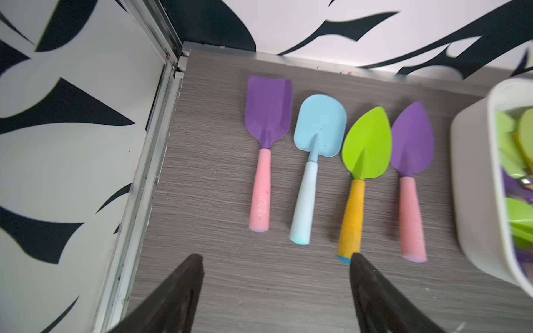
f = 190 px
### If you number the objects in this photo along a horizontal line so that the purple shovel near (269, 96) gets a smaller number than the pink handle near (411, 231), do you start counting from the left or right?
left

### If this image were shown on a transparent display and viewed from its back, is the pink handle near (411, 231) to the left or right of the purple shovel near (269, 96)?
left

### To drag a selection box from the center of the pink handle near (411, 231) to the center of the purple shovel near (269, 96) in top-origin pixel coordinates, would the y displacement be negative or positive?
negative

